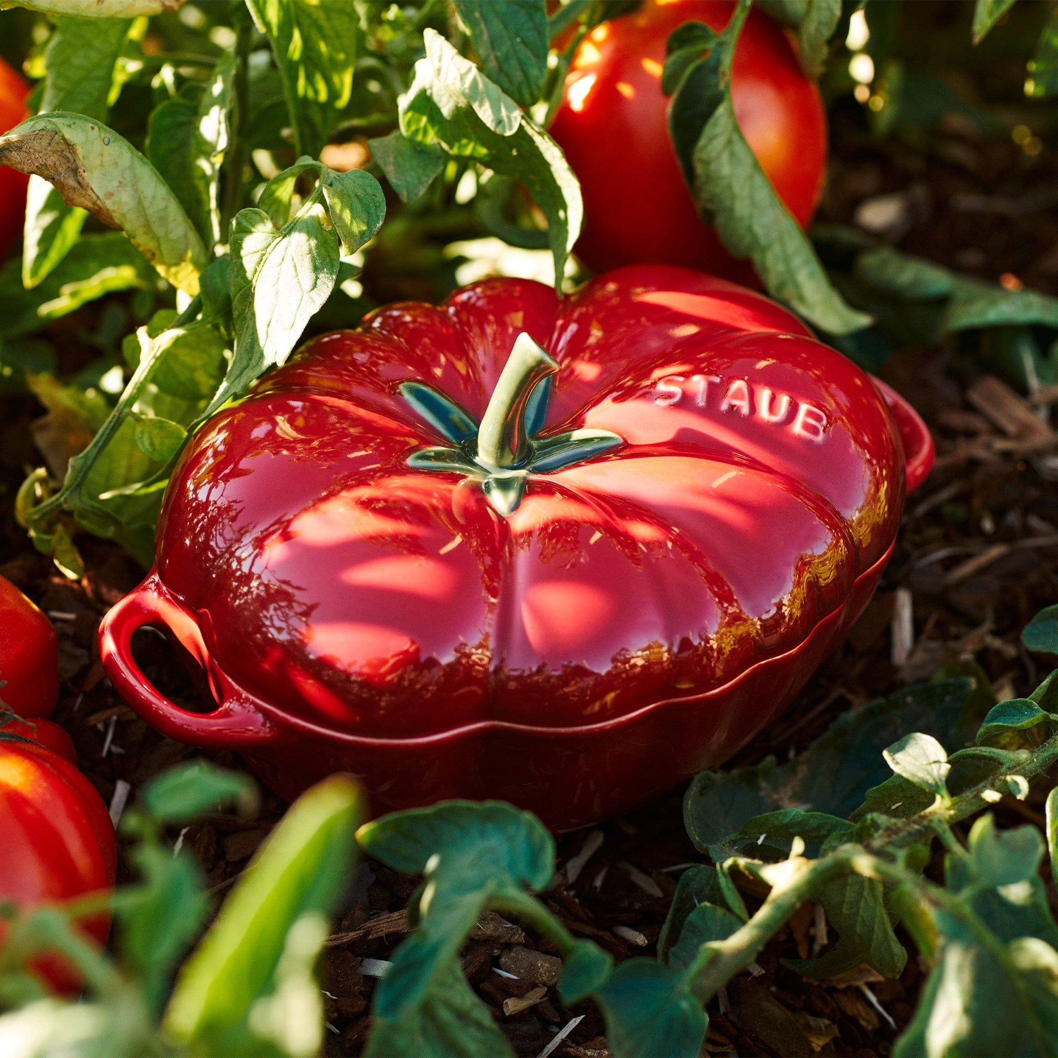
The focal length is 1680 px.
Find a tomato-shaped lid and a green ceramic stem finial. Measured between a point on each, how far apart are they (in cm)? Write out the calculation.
Tomato-shaped lid: at (532, 503), depth ≈ 32.2 cm
Green ceramic stem finial: at (502, 431), depth ≈ 33.1 cm
Difference in the image plane ≈ 1.5 cm
Depth difference = 33.1 - 32.2 = 0.9 cm
Total distance = sqrt(difference in the image plane^2 + depth difference^2) = sqrt(1.5^2 + 0.9^2) = 1.7 cm
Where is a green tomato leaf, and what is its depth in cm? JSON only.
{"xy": [831, 766], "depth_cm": 37.0}
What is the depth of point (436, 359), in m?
0.356
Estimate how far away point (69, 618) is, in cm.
39.0
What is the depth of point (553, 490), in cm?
32.6
